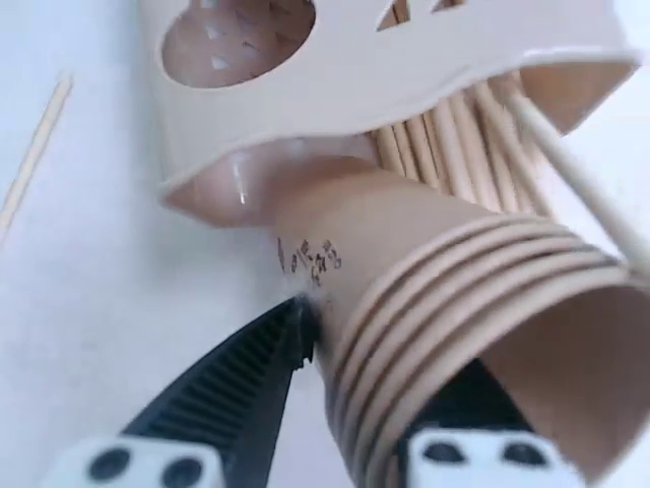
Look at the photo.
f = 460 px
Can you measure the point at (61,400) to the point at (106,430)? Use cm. 2.9 cm
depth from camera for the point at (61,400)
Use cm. 23.5 cm
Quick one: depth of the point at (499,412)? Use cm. 8.8 cm
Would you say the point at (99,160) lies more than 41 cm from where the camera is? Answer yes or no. no
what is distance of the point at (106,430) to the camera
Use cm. 22.8 cm
